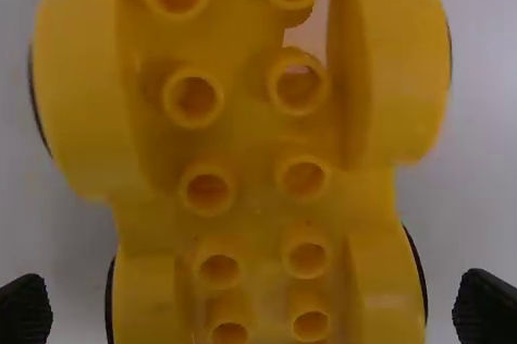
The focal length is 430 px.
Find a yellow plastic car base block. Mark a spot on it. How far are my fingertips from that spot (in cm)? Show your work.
Where the fingertips would meet: pixel (254, 295), depth: about 9.5 cm
Yellow plastic car base block: pixel (241, 148), depth: about 7.0 cm
Ahead = object depth - fingertip depth = 7.0 - 9.5 = -2.5 cm
Right of the fingertips: about -0.2 cm
Down from the fingertips: about -3.3 cm
Straight-line distance = sqrt(ahead^2 + right^2 + down^2) = sqrt((-2.5)^2 + (-0.2)^2 + (-3.3)^2) = 4.1 cm
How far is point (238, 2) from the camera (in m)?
0.06
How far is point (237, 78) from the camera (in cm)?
6.6
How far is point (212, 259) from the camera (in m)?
0.08
